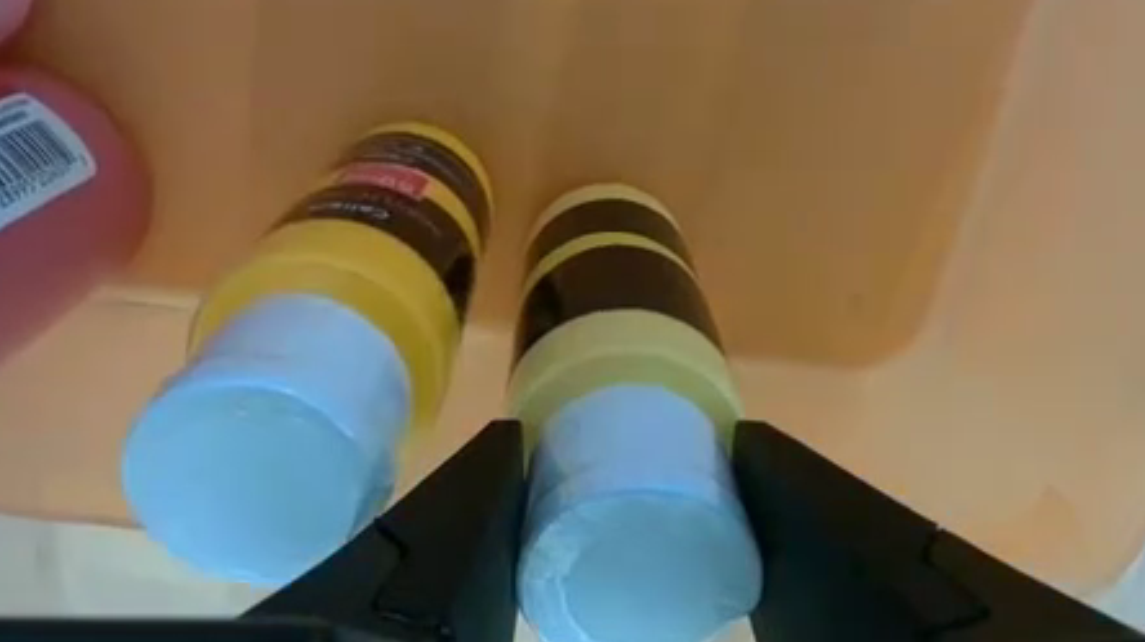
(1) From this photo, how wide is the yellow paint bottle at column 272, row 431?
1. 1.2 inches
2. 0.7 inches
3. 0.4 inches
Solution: 1.
